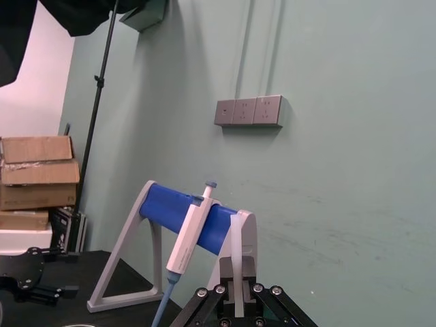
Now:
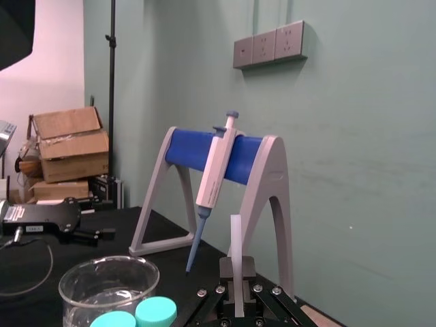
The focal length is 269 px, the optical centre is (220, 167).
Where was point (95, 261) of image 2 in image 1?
out of view
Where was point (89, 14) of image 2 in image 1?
[80, 47]
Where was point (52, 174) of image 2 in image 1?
[9, 201]
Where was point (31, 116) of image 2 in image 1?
[0, 139]
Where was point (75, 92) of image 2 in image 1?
[51, 118]
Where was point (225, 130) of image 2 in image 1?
[202, 199]
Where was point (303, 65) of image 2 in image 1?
[278, 132]
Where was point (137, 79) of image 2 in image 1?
[119, 116]
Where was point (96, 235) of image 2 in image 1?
[57, 293]
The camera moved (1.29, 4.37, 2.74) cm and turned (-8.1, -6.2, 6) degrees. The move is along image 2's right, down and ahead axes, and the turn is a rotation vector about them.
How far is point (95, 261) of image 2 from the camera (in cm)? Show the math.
Same point in image 1: out of view, so can't triangulate
Depth ≈ 30.2 cm
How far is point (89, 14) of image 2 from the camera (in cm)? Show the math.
Same point in image 1: (80, 47)
Lens distortion: small
With the camera's turn undone = (80, 47) rotated by (8.1, 6.2, -6) degrees = (93, 21)
Shift in y = 21 − 14 = 7 px, too small to triangulate
Depth ≈ 218.3 cm
